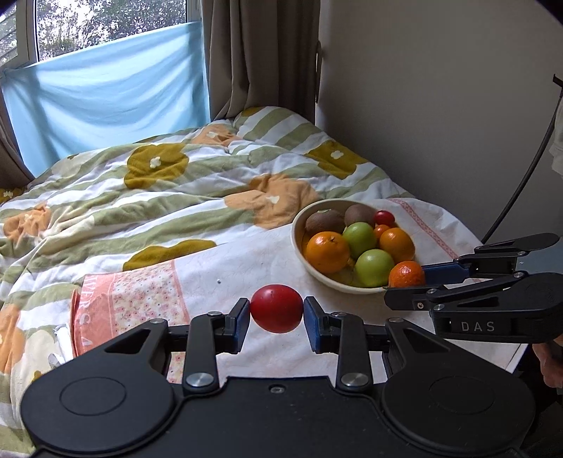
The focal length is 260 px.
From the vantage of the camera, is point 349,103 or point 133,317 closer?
point 133,317

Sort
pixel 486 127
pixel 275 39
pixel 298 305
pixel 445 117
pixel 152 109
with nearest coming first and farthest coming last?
pixel 298 305, pixel 486 127, pixel 445 117, pixel 275 39, pixel 152 109

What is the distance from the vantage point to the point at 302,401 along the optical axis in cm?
5.6

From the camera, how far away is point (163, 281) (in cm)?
36.0

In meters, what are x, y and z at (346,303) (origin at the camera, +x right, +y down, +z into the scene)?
(0.095, 0.082, 0.348)

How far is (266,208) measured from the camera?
75.5 cm

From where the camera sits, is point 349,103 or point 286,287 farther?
point 349,103

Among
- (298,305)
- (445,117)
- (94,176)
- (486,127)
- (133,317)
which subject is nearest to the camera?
(298,305)

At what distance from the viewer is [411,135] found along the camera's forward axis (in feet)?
3.046

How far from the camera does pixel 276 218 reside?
735mm

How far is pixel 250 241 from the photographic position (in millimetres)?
434

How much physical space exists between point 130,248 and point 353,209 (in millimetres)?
592

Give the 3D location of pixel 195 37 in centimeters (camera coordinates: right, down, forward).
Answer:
(-43.0, -107.9, 100.1)

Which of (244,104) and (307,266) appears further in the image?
(244,104)

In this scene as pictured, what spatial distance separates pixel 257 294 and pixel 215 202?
64.6 cm

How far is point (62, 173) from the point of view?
34.15 inches

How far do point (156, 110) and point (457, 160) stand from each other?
1470 millimetres

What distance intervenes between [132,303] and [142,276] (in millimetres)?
54

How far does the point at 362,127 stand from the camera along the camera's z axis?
3.800 feet

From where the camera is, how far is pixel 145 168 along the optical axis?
85.3cm

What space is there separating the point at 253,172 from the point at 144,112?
2.837 ft

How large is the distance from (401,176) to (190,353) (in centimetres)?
119.6

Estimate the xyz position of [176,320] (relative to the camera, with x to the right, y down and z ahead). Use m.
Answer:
(-0.133, 0.099, 0.319)
